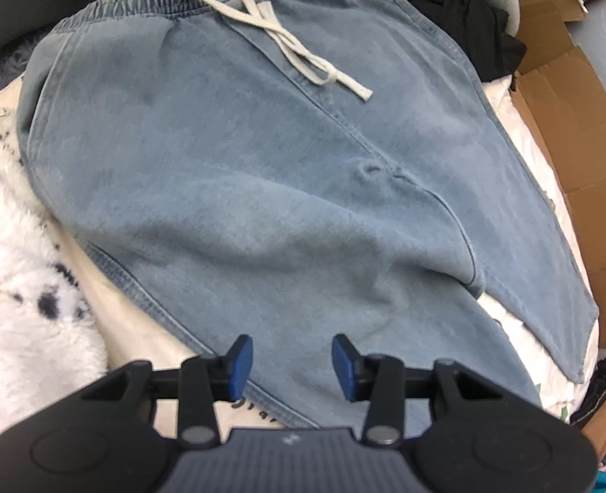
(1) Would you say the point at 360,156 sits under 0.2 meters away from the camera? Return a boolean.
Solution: False
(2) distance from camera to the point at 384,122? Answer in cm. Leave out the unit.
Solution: 29.0
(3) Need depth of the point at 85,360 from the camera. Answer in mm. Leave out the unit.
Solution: 124
